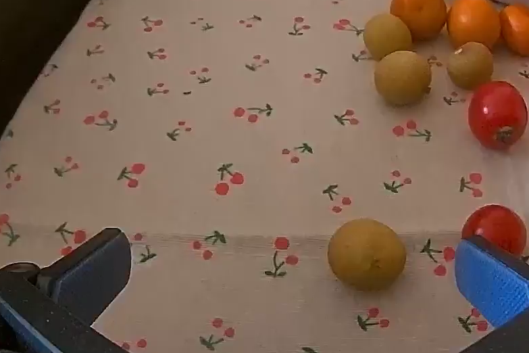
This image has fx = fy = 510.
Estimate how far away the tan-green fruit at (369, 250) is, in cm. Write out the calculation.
True size ≈ 2.7 cm
Edge pixels: (343, 284), (389, 227)
Size in the image = √((389 − 343)² + (284 − 227)²) = 73 px
Depth = focal length × true size / size in the image = 510 × 2.7 / 73 = 18.9 cm
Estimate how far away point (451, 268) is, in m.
0.20
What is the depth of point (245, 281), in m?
0.19
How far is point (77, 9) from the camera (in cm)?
34.3
